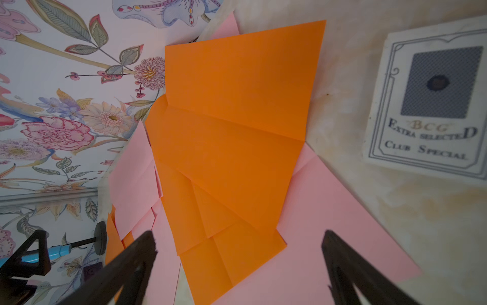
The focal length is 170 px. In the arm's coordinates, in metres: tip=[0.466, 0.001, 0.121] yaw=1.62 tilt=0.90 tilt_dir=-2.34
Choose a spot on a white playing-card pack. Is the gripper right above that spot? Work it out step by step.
White playing-card pack: pixel (427, 106)
Where the gripper would land: (306, 212)
Offset right in the image ≈ 0.090 m
Offset up in the image ≈ 0.079 m
Image right, in the arm's axes = (cos(yaw), sin(yaw)) = (cos(1.62), sin(1.62)) = (-0.049, 0.999)
Image up, in the arm's axes = (-sin(yaw), cos(yaw)) = (-0.999, -0.049)
Move = offset right × image right + offset up × image up = 0.090 × (-0.049, 0.999) + 0.079 × (-0.999, -0.049) = (-0.083, 0.086) m
Target = tip + move = (0.466, 0.001) + (-0.083, 0.086) = (0.383, 0.087) m
Length of the move = √((-0.083)² + 0.086²) = 0.120 m
Lined up (within 0.02 m)? 0.120 ≥ 0.02, so no
